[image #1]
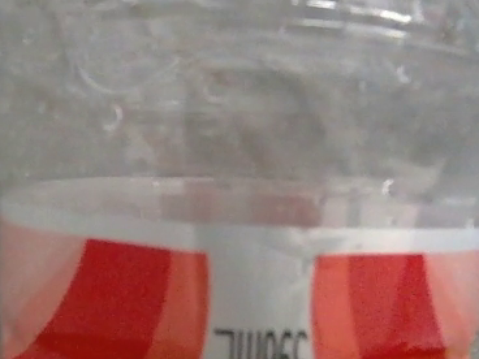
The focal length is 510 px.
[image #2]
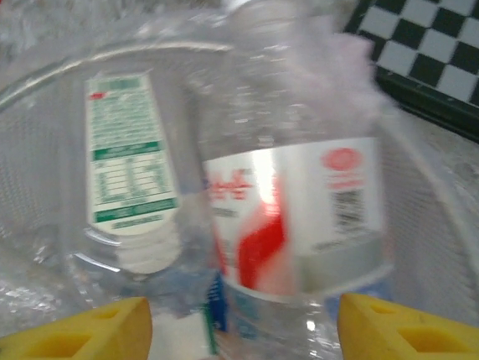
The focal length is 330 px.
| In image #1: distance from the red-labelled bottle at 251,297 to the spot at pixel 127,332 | 1.3 cm |
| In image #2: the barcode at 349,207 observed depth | 10.5 cm |
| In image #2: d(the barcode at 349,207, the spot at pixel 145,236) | 7.2 cm |
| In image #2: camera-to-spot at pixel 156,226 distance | 11.9 cm |
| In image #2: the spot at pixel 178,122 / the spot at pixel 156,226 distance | 4.4 cm |
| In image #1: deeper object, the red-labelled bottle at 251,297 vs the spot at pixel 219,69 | The spot at pixel 219,69 |
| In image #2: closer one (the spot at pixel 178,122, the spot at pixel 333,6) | The spot at pixel 178,122 |
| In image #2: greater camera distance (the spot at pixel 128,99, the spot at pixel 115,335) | The spot at pixel 128,99 |
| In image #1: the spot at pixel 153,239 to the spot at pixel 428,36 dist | 12.9 cm |
